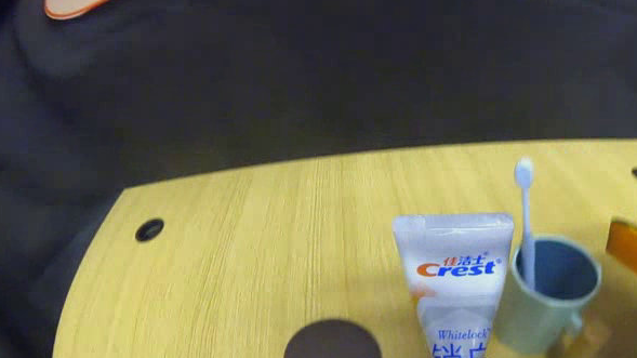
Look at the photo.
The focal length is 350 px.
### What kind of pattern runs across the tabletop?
Light wood grain

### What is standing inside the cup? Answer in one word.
Toothbrush

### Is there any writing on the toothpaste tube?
Yes, the tube has writing on it.

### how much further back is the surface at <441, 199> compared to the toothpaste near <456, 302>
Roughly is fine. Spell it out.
thirty-six centimetres

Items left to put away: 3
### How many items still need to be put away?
3 items

